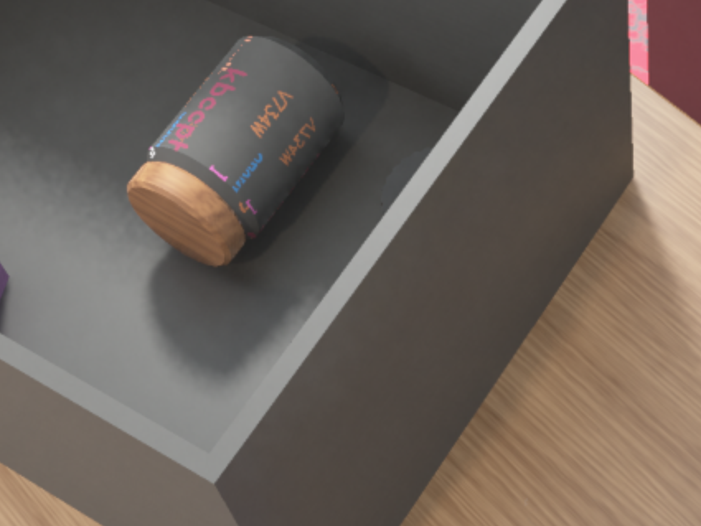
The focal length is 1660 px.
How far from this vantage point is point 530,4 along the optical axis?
0.678 m

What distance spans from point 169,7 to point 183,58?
3.5 centimetres

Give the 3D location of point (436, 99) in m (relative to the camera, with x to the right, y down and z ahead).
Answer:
(0.041, -0.078, 0.789)

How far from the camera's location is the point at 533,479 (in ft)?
2.248

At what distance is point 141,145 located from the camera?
2.642 ft

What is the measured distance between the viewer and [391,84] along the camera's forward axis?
2.624 feet

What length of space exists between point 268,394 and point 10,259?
0.287 meters

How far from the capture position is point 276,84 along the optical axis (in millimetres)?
736

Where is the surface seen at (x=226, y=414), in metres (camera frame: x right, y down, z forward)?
(-0.054, 0.066, 0.721)

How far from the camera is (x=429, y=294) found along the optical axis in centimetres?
60.4

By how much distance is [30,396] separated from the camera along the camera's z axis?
0.576 meters

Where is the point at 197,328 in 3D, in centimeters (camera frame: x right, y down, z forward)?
(-6.9, 3.0, 74.6)

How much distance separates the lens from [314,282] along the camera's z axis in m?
0.749

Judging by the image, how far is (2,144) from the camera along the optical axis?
820 mm
